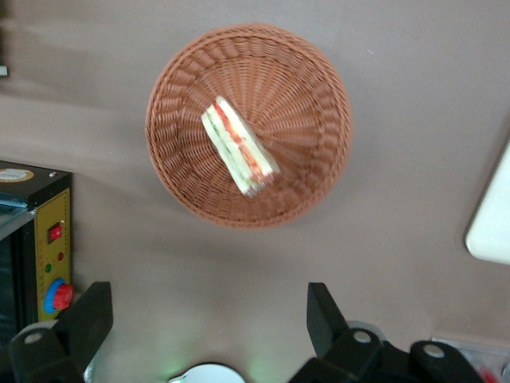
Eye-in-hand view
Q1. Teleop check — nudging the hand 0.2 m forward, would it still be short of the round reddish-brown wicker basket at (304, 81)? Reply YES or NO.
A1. YES

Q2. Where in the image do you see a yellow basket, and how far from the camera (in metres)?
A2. Yellow basket not found

